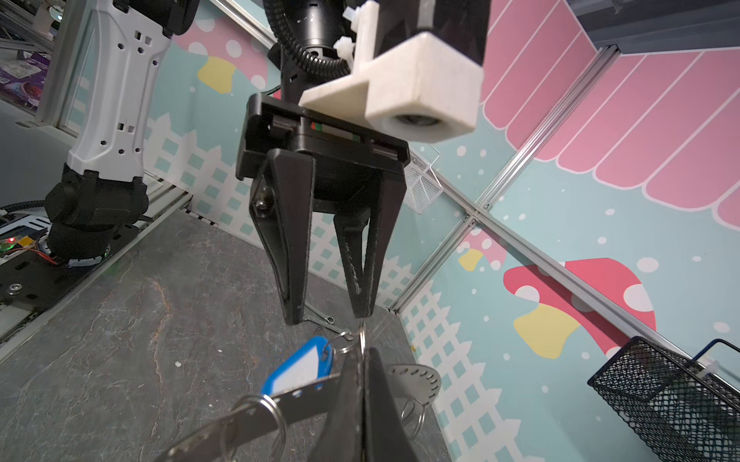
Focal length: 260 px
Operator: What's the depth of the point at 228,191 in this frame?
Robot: approximately 69 centimetres
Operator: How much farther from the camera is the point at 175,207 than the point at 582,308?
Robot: approximately 9 centimetres
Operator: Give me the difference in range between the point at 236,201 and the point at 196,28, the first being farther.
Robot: approximately 15 centimetres
